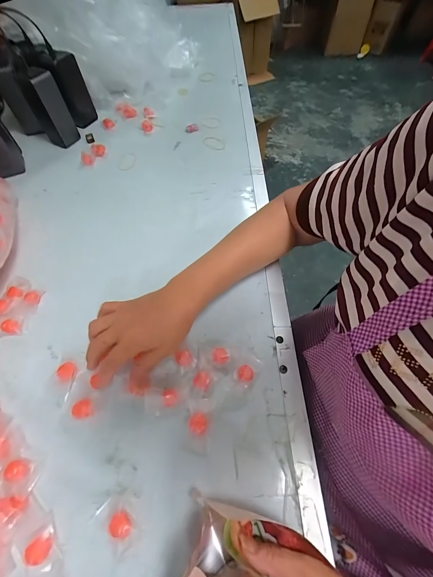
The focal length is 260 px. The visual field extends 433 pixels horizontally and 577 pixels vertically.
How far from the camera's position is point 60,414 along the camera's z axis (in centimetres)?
31.3

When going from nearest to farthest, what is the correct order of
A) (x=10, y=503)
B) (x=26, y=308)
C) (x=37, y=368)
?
(x=10, y=503) → (x=37, y=368) → (x=26, y=308)

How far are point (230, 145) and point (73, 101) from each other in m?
0.368

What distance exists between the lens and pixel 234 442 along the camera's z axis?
293mm

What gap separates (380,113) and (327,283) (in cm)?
162.6

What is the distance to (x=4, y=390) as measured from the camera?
0.327 metres

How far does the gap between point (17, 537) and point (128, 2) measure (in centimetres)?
110.6

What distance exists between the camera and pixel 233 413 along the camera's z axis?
30.9cm

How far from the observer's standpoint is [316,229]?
308 millimetres

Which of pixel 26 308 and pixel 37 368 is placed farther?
pixel 26 308

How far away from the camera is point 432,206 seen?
188 mm

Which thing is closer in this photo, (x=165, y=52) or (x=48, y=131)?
(x=48, y=131)

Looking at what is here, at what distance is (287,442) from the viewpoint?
0.290 meters

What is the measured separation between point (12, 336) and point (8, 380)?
2.44 inches

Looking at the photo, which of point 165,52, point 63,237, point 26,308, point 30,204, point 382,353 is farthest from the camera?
point 165,52

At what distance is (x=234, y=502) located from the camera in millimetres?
266

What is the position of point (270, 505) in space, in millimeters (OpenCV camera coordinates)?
(56, 223, 266)

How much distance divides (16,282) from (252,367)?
0.376 meters

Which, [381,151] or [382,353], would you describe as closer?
[382,353]

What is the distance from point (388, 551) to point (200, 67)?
1.125 m

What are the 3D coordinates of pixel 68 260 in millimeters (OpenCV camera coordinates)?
(-248, -46, 434)

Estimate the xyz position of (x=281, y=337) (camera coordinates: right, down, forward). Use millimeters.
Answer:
(89, 67, 352)

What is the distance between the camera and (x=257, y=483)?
0.896 ft
